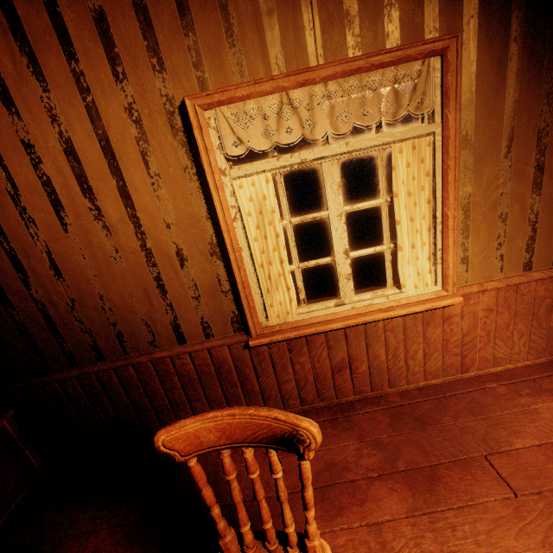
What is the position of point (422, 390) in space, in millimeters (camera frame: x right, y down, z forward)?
(1241, 976, 2357)

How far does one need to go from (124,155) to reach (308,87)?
1.18 meters

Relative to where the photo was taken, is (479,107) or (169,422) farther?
(169,422)

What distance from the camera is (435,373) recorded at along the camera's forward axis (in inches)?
92.8

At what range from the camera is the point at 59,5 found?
145cm

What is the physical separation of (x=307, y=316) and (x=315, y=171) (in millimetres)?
21138

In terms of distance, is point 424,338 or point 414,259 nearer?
point 414,259

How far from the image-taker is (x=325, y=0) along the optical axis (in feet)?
4.92

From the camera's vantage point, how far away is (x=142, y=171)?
5.73ft

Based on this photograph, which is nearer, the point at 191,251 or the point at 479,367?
the point at 191,251

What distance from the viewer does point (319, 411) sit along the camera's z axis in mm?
2381

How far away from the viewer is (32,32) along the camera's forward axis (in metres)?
1.49

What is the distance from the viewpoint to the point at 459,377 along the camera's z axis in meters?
2.38

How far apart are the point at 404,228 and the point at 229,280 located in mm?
1282

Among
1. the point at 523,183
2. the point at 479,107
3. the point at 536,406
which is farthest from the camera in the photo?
the point at 536,406

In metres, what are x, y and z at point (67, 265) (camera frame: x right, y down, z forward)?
(-1.46, -0.08, 1.93)

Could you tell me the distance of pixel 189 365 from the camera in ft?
7.25

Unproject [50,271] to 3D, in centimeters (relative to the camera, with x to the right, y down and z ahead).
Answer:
(-158, -3, 194)

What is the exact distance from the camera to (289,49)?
61.7 inches

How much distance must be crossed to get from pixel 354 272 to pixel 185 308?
6182mm

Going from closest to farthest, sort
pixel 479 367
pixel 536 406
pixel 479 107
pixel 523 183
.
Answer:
pixel 479 107, pixel 523 183, pixel 536 406, pixel 479 367

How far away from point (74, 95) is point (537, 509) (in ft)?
11.3

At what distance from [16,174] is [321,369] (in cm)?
250
